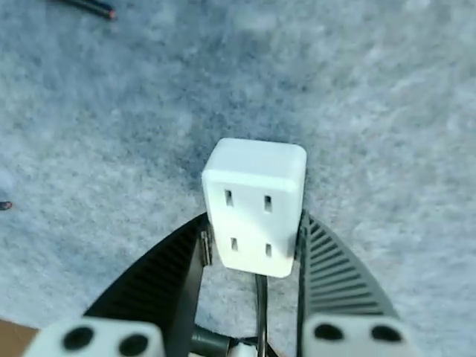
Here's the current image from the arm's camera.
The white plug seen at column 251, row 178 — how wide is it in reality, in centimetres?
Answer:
3.4 cm
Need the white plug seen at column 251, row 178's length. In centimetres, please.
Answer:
5.5 cm
